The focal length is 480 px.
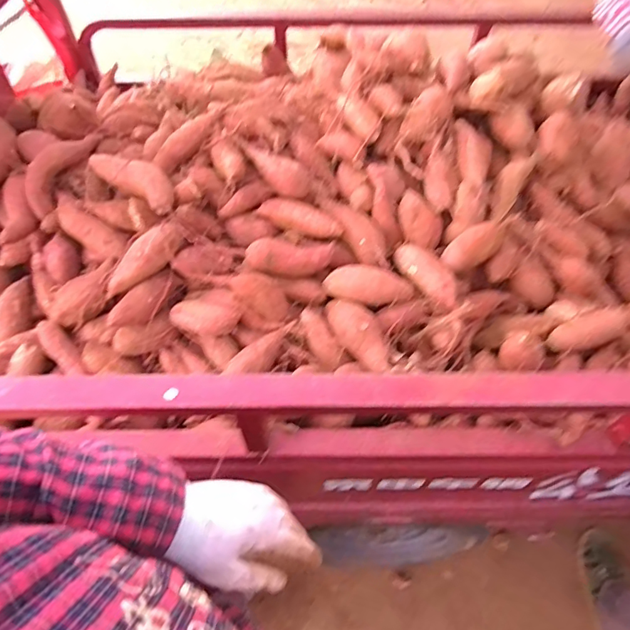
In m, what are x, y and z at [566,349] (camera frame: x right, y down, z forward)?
(0.355, 0.048, 0.676)

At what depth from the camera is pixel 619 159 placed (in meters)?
0.861

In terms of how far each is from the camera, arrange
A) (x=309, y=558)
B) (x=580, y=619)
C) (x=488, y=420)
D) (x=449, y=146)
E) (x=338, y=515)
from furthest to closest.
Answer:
(x=580, y=619) → (x=338, y=515) → (x=449, y=146) → (x=488, y=420) → (x=309, y=558)

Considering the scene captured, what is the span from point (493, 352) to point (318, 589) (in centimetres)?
90.7

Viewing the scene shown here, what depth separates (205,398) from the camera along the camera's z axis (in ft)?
1.652

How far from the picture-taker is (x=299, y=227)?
0.706m

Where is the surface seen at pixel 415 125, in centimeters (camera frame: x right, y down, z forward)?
(15.5, -29.2, 73.7)

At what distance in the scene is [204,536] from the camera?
0.372 meters

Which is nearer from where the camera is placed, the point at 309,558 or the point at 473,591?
the point at 309,558

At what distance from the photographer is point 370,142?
74.7cm

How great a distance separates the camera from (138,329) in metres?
0.681

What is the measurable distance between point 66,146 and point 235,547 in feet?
2.107

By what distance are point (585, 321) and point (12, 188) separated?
34.75 inches

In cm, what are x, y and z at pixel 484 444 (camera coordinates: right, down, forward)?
(22.2, 17.0, 62.6)

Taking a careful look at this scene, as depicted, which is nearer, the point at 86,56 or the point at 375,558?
the point at 86,56

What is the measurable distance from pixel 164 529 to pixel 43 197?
0.592 meters

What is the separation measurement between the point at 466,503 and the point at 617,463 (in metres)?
0.241

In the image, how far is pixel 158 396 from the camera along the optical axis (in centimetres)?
50.5

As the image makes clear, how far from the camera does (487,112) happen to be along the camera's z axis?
2.563 ft

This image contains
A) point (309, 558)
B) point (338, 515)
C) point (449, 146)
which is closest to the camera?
point (309, 558)

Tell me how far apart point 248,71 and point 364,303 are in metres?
0.716

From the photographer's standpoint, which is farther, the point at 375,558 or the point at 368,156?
the point at 375,558

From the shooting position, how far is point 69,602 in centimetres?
21.0
